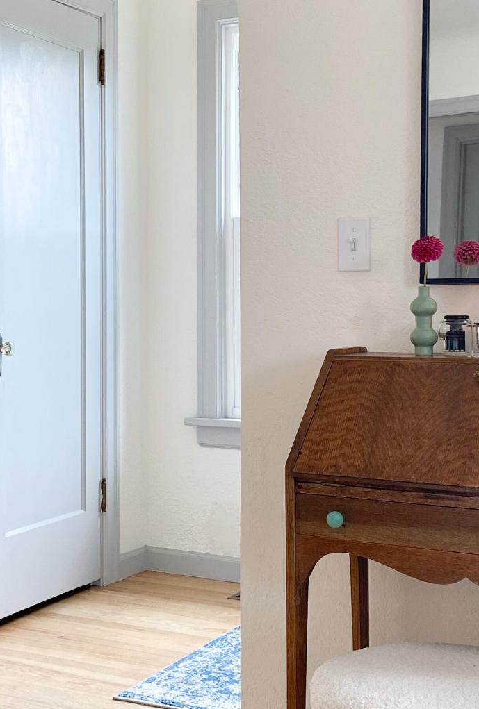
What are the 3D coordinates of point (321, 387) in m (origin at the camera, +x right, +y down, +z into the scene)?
(0.17, 0.07, 2.22)

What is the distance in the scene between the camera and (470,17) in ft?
7.77

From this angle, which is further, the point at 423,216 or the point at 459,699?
the point at 423,216

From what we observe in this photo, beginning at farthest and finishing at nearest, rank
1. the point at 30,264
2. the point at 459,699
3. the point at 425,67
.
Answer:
the point at 30,264
the point at 425,67
the point at 459,699

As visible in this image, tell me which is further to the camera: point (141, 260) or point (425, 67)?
point (141, 260)

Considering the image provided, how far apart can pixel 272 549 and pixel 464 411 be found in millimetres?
779

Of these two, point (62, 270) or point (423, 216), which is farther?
point (62, 270)

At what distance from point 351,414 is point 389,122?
0.73m

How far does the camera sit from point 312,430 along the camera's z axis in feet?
7.10

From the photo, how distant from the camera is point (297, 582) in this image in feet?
7.03

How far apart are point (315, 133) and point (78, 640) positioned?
197cm

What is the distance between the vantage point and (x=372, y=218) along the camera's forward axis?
251 centimetres

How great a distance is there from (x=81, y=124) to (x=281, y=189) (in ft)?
5.69

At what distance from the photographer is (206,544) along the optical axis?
177 inches

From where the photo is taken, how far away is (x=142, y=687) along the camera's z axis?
3.20m

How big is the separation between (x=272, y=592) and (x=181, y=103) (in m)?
2.46

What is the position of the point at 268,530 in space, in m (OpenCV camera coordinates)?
(0.07, 0.43, 2.63)

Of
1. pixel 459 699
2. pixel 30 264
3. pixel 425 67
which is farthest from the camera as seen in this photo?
pixel 30 264

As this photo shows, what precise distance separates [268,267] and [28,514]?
67.0 inches

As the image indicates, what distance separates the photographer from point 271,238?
2.64m

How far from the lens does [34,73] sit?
12.8ft

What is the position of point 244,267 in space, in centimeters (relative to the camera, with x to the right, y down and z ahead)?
(1, -21, 267)

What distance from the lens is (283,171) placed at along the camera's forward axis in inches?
103
